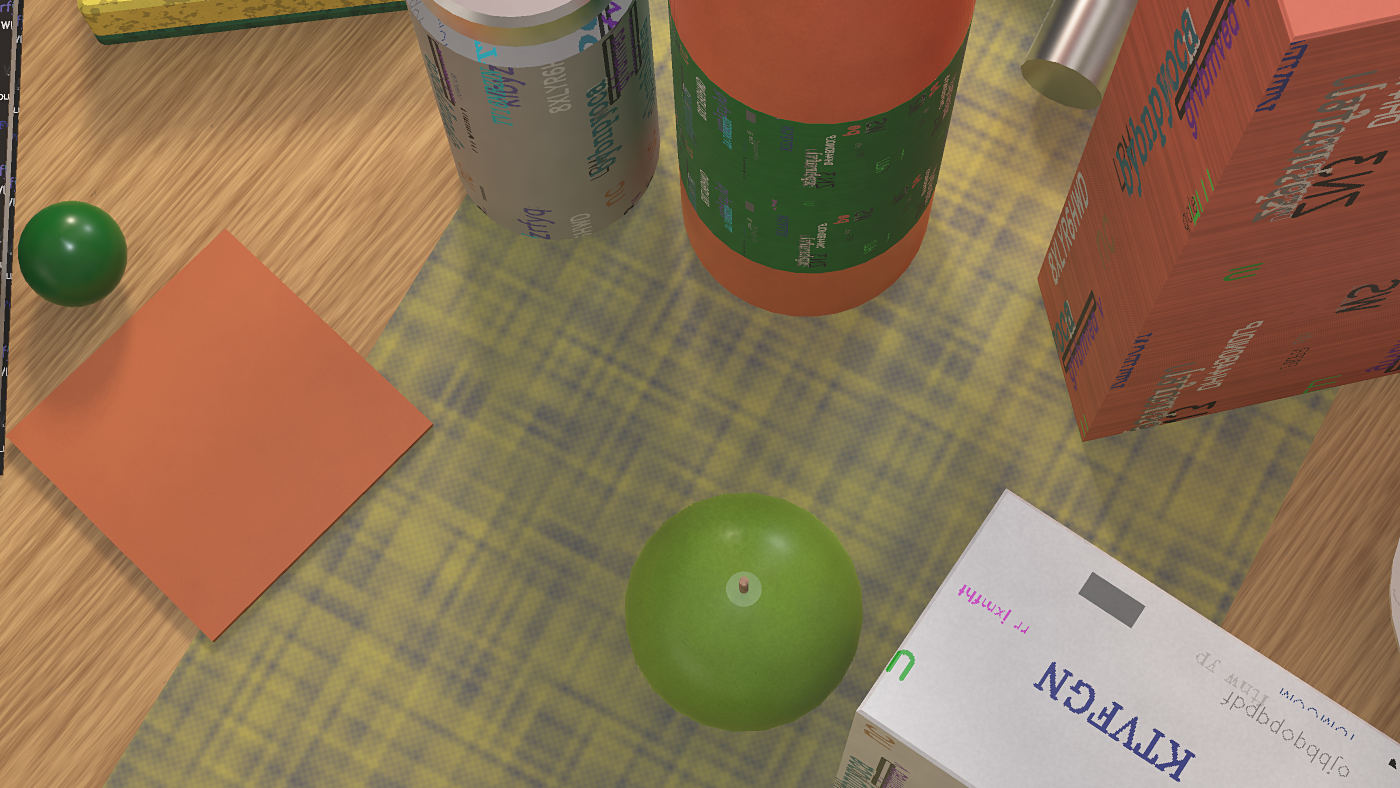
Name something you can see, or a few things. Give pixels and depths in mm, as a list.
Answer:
- tile (219, 433): 717 mm

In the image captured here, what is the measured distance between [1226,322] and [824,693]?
147 millimetres

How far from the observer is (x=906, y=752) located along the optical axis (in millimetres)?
502

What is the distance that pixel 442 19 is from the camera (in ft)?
1.969

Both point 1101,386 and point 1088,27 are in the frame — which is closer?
point 1101,386

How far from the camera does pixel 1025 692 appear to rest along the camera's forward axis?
0.496 m

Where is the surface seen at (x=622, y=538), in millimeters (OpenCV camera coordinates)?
(-23, 42, 708)

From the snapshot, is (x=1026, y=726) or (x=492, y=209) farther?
(x=492, y=209)

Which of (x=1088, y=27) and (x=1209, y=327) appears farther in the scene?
(x=1088, y=27)

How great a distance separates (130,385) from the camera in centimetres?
72.1

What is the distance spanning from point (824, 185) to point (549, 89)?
75 mm

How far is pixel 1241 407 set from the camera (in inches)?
28.21

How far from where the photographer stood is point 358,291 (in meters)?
0.733

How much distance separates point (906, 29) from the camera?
21.48 inches

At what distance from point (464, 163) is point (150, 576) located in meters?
0.152

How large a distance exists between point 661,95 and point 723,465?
0.120m

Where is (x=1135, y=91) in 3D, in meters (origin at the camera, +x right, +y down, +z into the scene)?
(0.102, -0.071, 0.563)

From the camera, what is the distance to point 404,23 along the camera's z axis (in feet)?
2.485
